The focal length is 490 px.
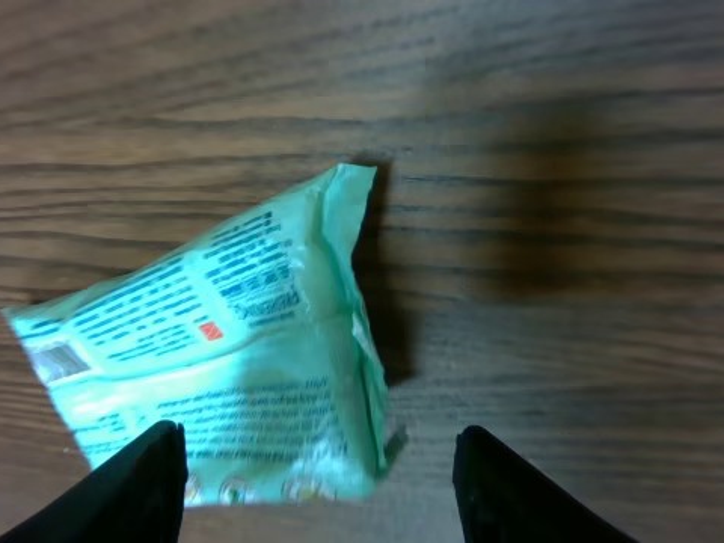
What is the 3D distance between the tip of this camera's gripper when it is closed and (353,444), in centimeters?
2.1

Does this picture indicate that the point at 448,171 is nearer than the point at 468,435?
No

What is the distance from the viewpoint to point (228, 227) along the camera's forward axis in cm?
11.4

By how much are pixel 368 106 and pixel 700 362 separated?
0.10 meters

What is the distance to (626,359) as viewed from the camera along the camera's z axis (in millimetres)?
122

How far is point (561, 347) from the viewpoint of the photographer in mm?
124

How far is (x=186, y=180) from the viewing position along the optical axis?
0.13 meters

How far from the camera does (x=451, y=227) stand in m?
0.12

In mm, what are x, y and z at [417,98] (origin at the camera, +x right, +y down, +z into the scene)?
(13, -40, 114)

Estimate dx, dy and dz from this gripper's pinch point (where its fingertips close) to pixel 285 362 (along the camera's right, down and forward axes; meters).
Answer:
(-0.011, -0.013, 0.021)

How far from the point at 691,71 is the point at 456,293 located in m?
0.07

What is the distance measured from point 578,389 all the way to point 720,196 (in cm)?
5.3

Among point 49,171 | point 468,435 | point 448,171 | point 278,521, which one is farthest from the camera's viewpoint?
point 278,521

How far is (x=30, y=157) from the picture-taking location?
14.2cm

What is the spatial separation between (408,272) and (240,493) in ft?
0.24

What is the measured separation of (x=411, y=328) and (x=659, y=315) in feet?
0.19

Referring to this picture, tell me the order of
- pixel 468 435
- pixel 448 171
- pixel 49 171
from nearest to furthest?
pixel 468 435 → pixel 448 171 → pixel 49 171

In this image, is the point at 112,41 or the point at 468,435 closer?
the point at 468,435

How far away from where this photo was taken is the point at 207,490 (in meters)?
0.13

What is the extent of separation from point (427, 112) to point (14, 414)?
0.617ft

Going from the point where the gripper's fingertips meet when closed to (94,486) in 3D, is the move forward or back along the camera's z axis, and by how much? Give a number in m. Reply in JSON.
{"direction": "back", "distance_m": 0.030}

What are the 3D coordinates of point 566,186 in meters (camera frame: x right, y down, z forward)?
(0.046, -0.019, 0.113)

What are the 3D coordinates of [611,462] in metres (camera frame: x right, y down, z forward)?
(0.064, 0.049, 0.131)

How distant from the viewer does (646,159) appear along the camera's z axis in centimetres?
10.8

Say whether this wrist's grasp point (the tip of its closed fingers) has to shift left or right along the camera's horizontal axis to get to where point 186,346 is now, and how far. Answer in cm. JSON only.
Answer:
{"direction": "left", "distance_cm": 3.8}

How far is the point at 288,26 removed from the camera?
115 millimetres

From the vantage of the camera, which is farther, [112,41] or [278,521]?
[278,521]
